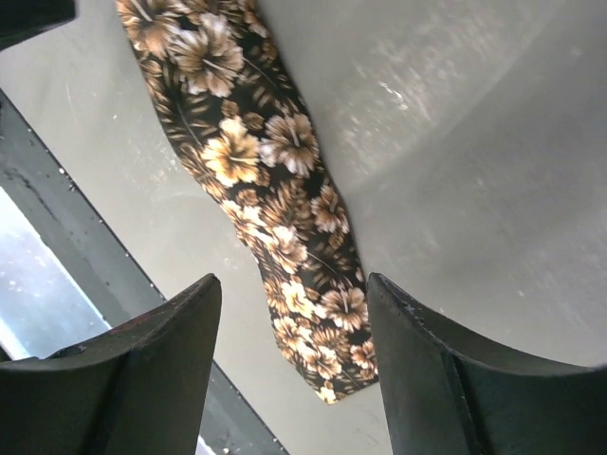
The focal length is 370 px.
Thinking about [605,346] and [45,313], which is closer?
[605,346]

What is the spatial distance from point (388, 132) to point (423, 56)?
33mm

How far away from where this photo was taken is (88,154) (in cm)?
29.1

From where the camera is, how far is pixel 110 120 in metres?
0.259

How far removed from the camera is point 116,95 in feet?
0.804

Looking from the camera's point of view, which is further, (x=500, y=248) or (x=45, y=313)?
(x=45, y=313)

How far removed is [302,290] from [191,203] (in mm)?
104

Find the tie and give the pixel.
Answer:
(265, 180)

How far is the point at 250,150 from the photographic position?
0.528ft

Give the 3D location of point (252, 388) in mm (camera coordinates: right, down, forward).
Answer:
(-43, 134, 315)

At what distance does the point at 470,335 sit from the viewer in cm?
8.7

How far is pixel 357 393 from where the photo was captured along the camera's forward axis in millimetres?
250

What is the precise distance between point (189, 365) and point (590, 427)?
0.091m

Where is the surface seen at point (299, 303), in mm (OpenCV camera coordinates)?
(-2, 42, 213)

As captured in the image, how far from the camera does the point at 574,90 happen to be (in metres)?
0.126

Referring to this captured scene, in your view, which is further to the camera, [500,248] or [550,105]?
[500,248]

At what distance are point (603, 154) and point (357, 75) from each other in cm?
9.7

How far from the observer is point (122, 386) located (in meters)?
0.065
